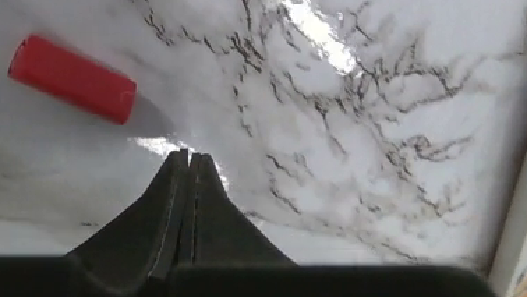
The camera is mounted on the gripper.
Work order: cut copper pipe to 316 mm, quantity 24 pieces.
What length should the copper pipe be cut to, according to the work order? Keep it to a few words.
316 mm
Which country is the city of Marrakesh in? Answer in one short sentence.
Marrakesh is in Morocco.
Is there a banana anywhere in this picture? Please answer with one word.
No
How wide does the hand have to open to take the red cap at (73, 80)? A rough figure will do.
1 cm
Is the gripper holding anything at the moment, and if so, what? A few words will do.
Nothing, it looks empty
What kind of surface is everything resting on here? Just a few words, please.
A white, marble-patterned surface
